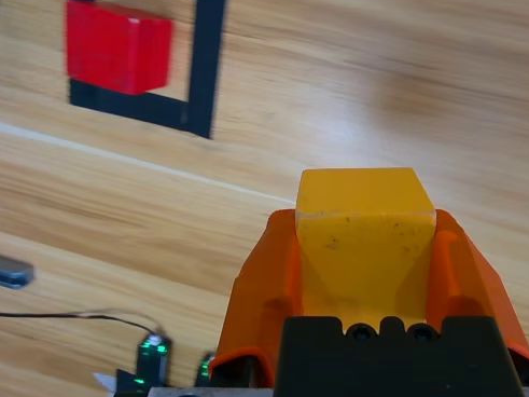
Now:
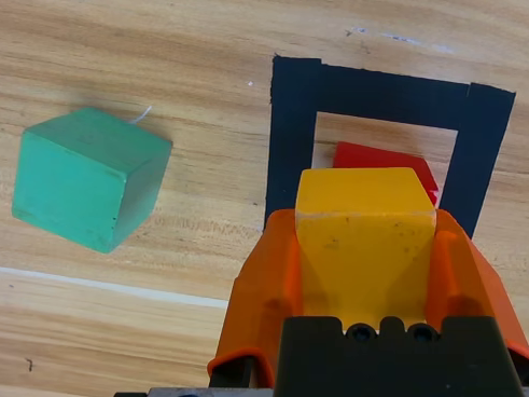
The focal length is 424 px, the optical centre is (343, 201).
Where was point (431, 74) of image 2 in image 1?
out of view
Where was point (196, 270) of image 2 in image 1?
[24, 105]
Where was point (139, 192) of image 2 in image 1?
out of view
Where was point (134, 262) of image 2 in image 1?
out of view
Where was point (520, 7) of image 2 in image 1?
out of view
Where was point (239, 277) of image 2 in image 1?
on the gripper
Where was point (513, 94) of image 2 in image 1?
out of view
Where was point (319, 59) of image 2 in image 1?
out of view
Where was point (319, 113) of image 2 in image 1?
out of view
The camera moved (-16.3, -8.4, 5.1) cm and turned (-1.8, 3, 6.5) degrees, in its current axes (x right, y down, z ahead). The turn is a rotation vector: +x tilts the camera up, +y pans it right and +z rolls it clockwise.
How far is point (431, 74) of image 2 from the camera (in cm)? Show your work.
In image 1: out of view, so can't triangulate
Depth by eye: about 17.6 cm
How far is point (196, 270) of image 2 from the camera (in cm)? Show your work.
In image 1: (24, 105)
Lens distortion: small
Corrected for the turn = (24, 105) rotated by (1.8, -3, -6.5) degrees = (-25, 126)
Shift in x = -25 - 196 = -221 px
Pixels from centre = -25 - 343 = -368 px
Depth = (focal length * move right - pixels from centre * move ahead) / shift = (424 * (-16.3) - (-368) * 5.1) / (-221) = (-6911.2 - (-1876.8)) / (-221) = -5034.4 / (-221) = 22.8 cm
